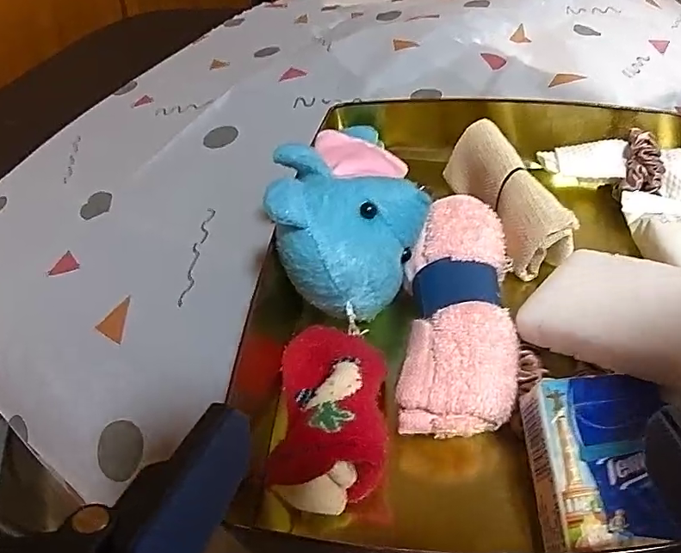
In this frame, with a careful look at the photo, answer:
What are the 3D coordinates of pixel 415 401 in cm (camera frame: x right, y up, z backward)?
(2.9, -5.0, -20.4)

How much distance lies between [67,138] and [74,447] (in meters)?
0.356

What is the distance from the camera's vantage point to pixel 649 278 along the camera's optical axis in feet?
0.655

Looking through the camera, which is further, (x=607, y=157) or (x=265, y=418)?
(x=607, y=157)

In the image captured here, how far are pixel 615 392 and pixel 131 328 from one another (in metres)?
0.255

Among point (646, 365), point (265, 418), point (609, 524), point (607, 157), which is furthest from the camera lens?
point (607, 157)

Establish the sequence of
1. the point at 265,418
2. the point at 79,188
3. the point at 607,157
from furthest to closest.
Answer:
1. the point at 79,188
2. the point at 607,157
3. the point at 265,418

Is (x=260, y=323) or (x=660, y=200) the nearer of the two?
(x=260, y=323)

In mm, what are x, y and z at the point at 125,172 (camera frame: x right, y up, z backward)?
(-184, 84, -415)

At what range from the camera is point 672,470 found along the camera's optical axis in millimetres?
78

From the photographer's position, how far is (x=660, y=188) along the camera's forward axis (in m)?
0.287

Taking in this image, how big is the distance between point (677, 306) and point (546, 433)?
0.075 meters

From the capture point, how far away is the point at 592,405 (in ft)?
0.583

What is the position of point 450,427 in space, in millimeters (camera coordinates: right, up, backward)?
(42, -60, -198)

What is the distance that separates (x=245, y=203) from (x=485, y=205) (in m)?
0.173

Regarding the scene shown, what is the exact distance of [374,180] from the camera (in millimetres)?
246

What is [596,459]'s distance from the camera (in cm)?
16.5

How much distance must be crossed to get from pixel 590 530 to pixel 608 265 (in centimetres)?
12.2

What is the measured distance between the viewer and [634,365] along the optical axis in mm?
179

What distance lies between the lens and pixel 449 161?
1.059ft

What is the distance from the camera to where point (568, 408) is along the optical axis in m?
0.178

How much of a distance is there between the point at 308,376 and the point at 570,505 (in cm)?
12.3
